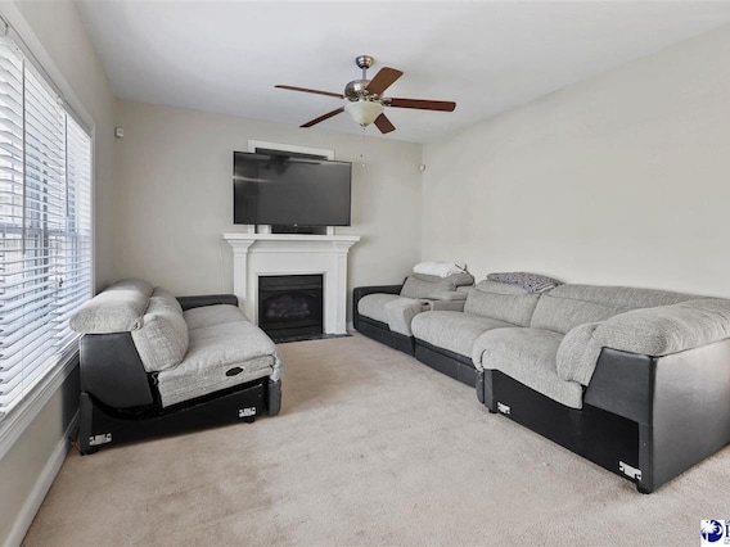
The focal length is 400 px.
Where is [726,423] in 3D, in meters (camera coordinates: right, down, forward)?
(1.96, 0.81, 2.13)

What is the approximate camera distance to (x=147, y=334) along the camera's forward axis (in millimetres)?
2143

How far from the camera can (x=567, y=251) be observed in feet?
11.5

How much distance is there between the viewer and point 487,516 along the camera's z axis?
1.63 meters

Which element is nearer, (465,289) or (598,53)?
(598,53)

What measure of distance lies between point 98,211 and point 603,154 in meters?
3.97

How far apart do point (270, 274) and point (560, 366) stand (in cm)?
336

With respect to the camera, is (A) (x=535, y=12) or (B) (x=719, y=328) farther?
(A) (x=535, y=12)

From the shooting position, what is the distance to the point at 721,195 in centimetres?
248

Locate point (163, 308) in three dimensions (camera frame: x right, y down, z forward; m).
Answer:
(-1.29, 0.23, 2.56)

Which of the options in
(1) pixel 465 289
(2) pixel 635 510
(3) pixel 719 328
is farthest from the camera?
(1) pixel 465 289

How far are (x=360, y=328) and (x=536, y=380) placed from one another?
2.89m

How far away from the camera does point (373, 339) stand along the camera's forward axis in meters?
4.65

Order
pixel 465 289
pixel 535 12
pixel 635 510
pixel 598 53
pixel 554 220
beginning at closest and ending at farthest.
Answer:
pixel 635 510, pixel 535 12, pixel 598 53, pixel 554 220, pixel 465 289

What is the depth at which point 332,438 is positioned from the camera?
2.30 metres

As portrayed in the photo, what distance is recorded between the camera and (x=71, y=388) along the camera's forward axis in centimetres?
226

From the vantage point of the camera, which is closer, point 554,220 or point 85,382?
point 85,382

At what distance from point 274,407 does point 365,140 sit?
367 cm

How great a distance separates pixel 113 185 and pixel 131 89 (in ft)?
2.94

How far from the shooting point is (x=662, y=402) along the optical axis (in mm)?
1756

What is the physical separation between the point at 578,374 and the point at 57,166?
2927 mm

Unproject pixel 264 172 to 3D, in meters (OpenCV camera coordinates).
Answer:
(-1.12, -1.12, 4.42)

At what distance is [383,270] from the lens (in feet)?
17.5
